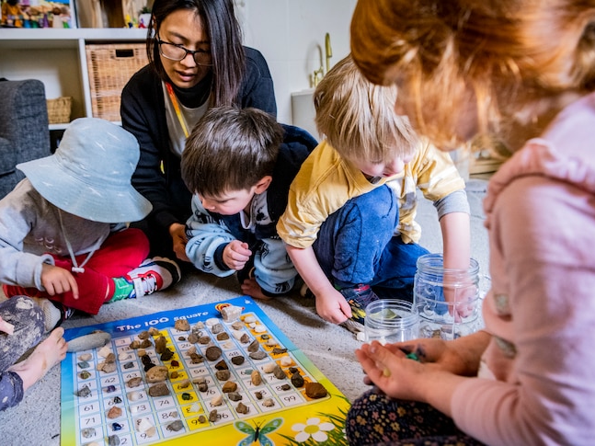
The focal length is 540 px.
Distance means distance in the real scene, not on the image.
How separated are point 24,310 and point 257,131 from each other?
0.62 m

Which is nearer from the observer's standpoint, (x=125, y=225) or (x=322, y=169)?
(x=322, y=169)

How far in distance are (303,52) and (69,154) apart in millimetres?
1812

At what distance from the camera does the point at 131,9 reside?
2.24m

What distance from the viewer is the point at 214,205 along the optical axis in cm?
120

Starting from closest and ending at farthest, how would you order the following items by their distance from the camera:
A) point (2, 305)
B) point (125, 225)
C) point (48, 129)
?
point (2, 305) < point (125, 225) < point (48, 129)

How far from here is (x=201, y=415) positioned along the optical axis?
87cm

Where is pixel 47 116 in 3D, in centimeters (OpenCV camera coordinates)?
(-93, -40, 192)

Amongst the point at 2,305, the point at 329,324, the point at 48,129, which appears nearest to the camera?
the point at 2,305

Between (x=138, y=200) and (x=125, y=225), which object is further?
(x=125, y=225)

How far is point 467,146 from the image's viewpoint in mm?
543

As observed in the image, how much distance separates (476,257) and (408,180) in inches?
18.5

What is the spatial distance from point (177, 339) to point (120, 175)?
445mm

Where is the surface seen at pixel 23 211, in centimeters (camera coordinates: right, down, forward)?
(-66, -3, 125)

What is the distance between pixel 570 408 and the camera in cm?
42

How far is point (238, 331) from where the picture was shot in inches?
45.1

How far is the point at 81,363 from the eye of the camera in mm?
1025

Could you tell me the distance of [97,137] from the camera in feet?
4.12

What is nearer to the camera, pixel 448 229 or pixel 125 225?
pixel 448 229

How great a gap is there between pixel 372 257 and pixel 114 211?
0.60 meters

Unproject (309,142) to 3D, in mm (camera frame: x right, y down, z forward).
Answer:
(29, -202, 1339)

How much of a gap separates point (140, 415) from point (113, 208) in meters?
0.53

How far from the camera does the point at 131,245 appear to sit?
1431 mm
